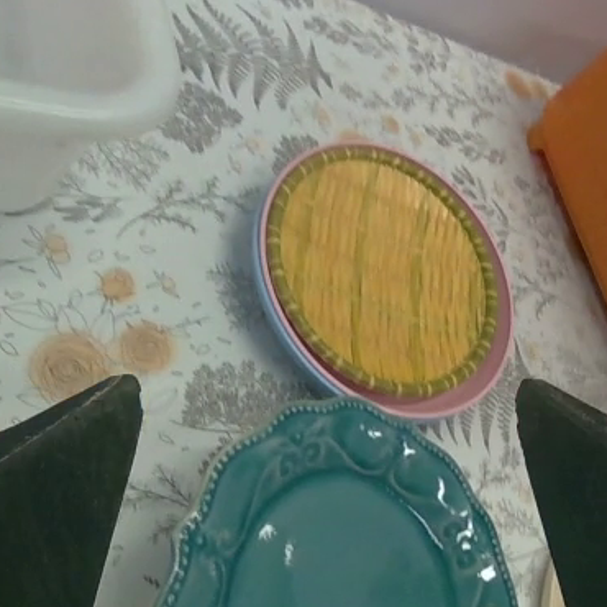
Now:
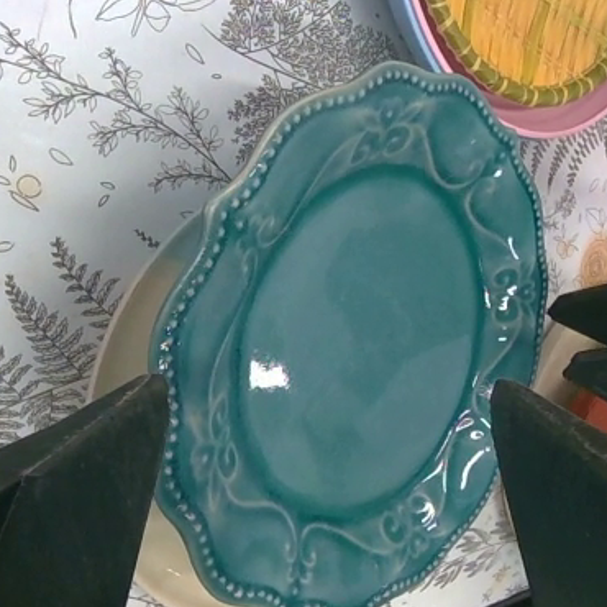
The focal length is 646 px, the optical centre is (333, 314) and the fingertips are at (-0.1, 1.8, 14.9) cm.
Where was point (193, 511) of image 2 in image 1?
out of view
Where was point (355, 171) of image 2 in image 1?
[288, 482]
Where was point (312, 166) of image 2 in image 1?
[249, 487]
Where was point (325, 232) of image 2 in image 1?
[277, 532]
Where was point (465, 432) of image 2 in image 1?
out of view
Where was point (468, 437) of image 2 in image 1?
out of view
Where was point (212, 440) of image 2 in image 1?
out of view
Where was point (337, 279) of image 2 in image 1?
[298, 566]
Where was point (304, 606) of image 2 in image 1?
out of view
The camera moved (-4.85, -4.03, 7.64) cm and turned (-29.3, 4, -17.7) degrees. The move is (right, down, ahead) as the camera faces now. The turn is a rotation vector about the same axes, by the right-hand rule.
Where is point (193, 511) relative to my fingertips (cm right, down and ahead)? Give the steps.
In image 1: out of view, so can't triangulate
Estimated depth ≈ 18.3 cm
Right of the camera = (x - centre x) · depth / focal length = (193 - 333) · 18.3 / 646 = -4.0 cm
Down from the camera = (y - centre y) · depth / focal length = (511 - 314) · 18.3 / 646 = 5.6 cm
From the fingertips = (right, down, depth) - fingertips = (-4.0, 5.6, 18.3) - (-0.1, 1.8, 14.9) = (-3.9, 3.8, 3.4) cm
Between the fingers? no
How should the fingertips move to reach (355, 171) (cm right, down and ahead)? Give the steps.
In image 1: (288, 482)
Lens distortion: small
Without the rotation = (288, 482) rotated by (29.3, -4, 17.7) degrees = (244, 120)
Parallax in x = 244 - 355 = -111 px
Pixels from centre = 244 - 333 = -89 px
Depth = (focal length · move right - pixels from centre · move ahead) / parallax = (646 · (-4.85) - (-89) · 7.64) / (-111) = (-3133.1 - (-679.96)) / (-111) = -2453.14 / (-111) = 22.1 cm
Right of the camera = (x - centre x) · depth / focal length = (355 - 333) · 22.1 / 646 = 0.8 cm
Down from the camera = (y - centre y) · depth / focal length = (171 - 314) · 22.1 / 646 = -4.9 cm
From the fingertips = (right, down, depth) - fingertips = (0.8, -4.9, 22.1) - (-0.1, 1.8, 14.9) = (0.9, -6.7, 7.2) cm
Between the fingers? no
